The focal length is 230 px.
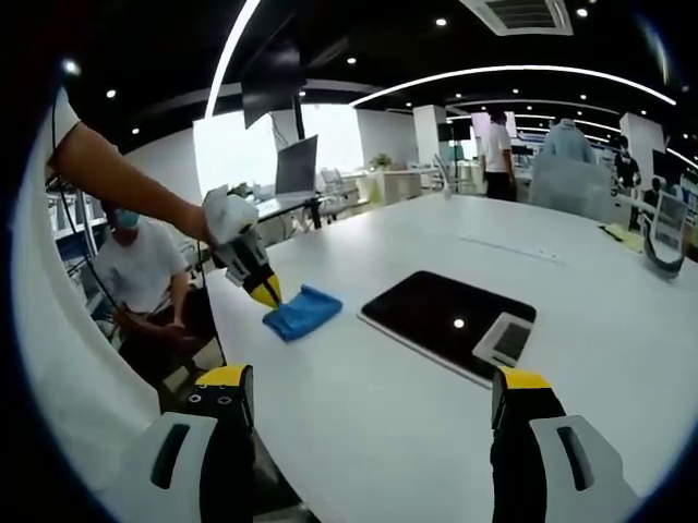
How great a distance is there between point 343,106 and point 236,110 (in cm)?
252.5

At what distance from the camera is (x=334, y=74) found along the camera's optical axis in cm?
321.3

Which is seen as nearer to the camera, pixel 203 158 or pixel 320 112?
pixel 203 158

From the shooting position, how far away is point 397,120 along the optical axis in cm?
541.9

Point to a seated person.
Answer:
[136, 272]

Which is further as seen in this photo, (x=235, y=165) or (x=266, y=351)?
(x=235, y=165)

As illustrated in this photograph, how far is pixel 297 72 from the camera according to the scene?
56.1 cm

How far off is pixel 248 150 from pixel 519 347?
4.679 m

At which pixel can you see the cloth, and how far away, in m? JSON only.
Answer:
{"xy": [302, 313], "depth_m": 0.338}

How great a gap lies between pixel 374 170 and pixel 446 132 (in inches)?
64.79

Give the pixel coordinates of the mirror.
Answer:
(447,318)

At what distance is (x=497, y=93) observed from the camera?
356.7cm

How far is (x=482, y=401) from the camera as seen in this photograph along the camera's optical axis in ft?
0.572

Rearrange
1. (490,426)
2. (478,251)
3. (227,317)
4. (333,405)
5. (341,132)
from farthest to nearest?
(341,132), (478,251), (227,317), (333,405), (490,426)

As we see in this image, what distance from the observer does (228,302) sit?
42.6 cm

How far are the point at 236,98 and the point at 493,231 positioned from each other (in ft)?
15.892

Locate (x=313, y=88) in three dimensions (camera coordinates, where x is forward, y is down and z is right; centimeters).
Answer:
(370.6, -372.1, -98.5)

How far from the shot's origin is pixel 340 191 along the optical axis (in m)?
3.942

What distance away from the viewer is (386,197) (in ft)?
14.015

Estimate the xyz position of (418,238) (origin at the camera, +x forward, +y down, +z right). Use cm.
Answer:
(59.9, -7.4, 15.5)
